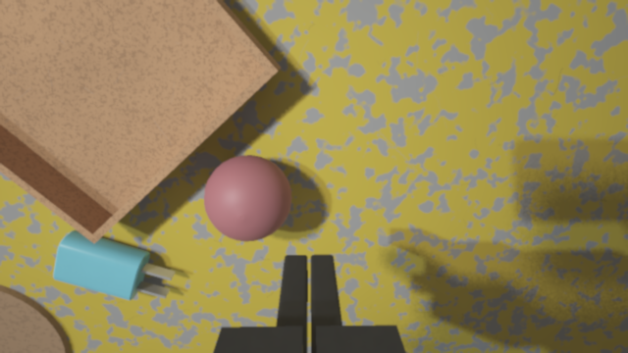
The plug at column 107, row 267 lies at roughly 17.7 centimetres from the camera.
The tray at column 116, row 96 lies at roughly 16.0 centimetres from the camera.
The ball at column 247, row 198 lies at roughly 14.2 centimetres from the camera.
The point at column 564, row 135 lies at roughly 17.6 centimetres from the camera.
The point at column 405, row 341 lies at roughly 22.2 centimetres from the camera.
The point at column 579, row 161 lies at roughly 18.1 centimetres from the camera.
